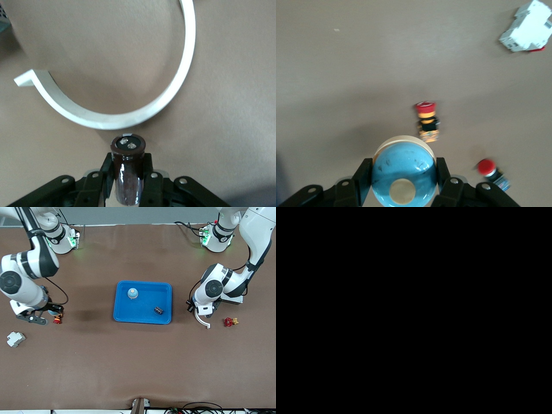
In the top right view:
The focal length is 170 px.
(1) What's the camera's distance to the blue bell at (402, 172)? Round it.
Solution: 0.13 m.
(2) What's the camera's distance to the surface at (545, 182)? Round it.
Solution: 0.41 m.
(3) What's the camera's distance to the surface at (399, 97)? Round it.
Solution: 0.34 m.
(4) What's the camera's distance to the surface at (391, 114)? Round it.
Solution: 0.34 m.
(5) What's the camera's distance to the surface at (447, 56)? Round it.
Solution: 0.33 m.
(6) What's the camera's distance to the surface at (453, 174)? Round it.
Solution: 0.38 m.
